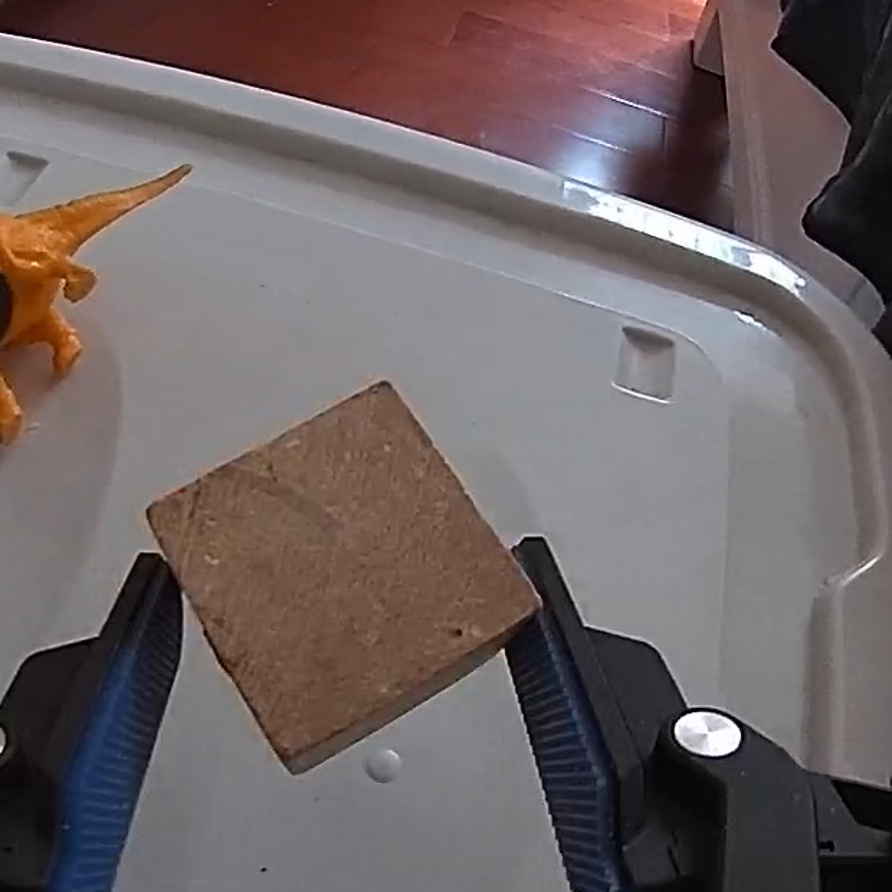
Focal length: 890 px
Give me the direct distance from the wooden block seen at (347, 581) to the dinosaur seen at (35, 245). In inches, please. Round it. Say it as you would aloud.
Six inches

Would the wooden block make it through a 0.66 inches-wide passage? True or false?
False

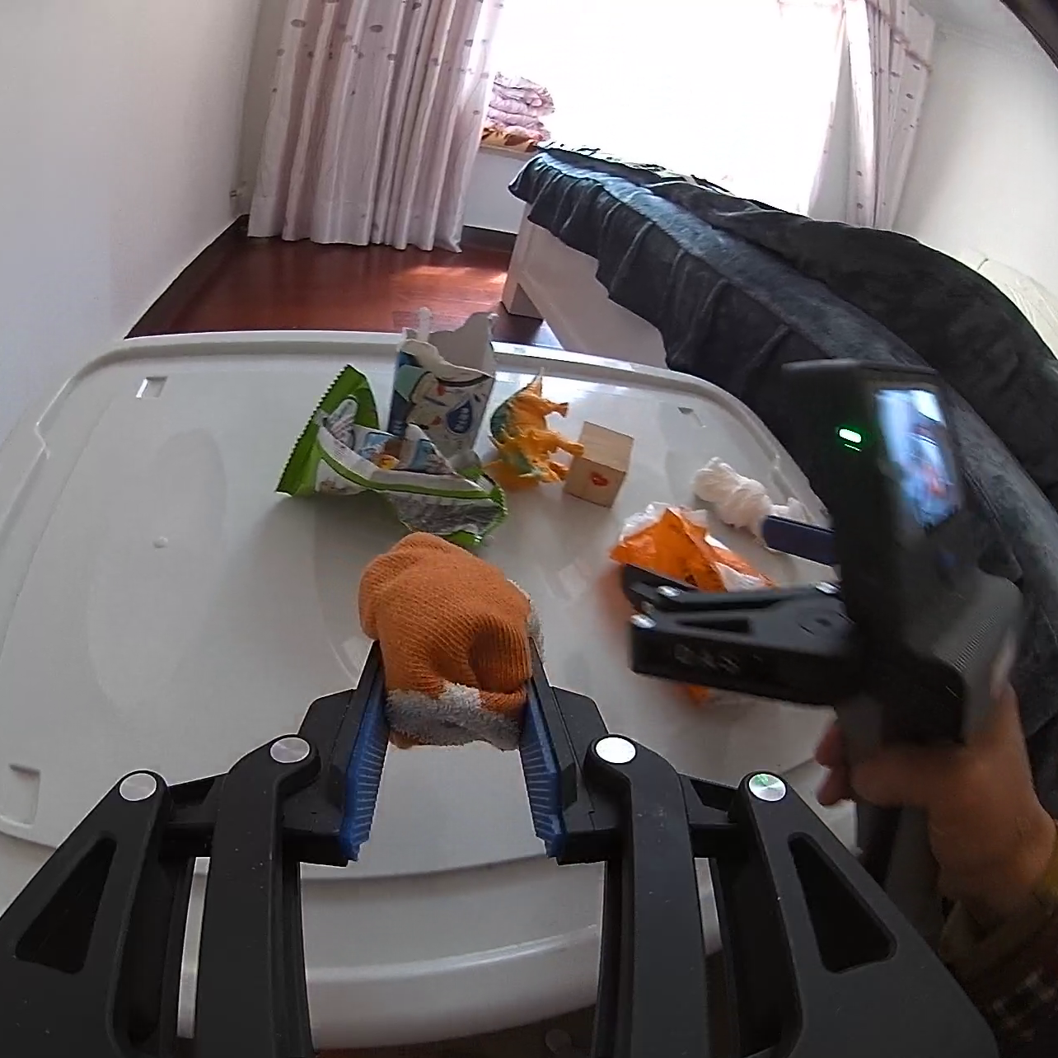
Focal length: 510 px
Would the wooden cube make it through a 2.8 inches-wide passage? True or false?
True

